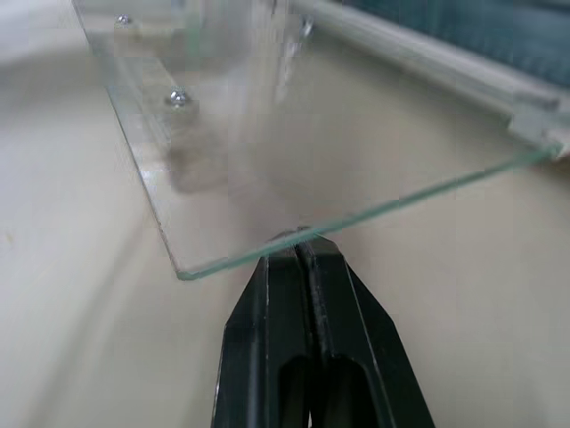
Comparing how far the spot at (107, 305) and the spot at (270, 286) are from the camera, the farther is the spot at (107, 305).
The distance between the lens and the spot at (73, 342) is 12.4 cm.
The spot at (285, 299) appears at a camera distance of 6.5 cm.
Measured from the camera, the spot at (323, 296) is 6.5 cm away.
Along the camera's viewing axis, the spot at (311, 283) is 6.9 cm out.
